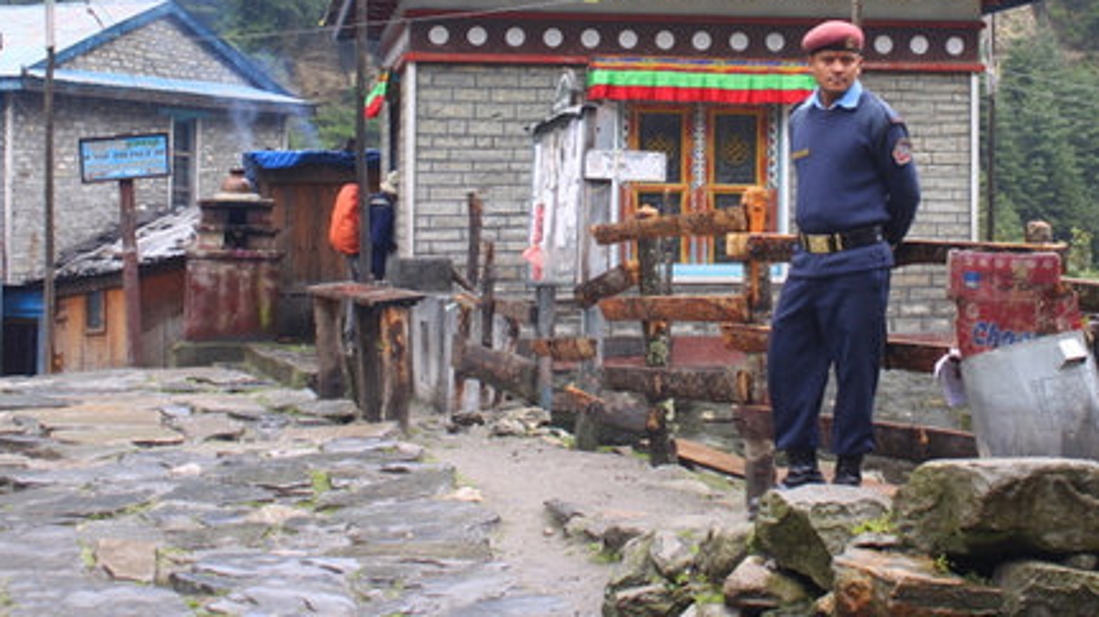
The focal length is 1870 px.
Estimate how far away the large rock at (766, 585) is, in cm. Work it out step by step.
Endpoints: (721, 588), (812, 596)
Real size ≈ 26.9 cm
Apparent size = √((812 - 721)² + (596 - 588)²) = 91 px
Distance = focal length · real size / apparent size = 1870 · 26.9 / 91 = 552.8 cm
